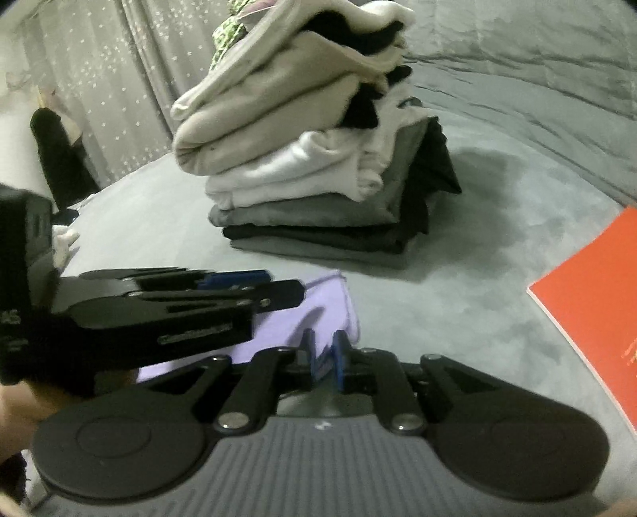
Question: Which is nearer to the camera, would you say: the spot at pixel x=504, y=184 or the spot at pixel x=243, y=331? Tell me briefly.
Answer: The spot at pixel x=243, y=331 is nearer the lens.

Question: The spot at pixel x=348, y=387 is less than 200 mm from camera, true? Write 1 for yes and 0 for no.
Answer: 1

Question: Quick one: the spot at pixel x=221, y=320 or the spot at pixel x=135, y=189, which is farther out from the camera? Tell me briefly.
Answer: The spot at pixel x=135, y=189, by depth.

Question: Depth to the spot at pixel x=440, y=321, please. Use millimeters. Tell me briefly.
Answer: 167 mm or so.

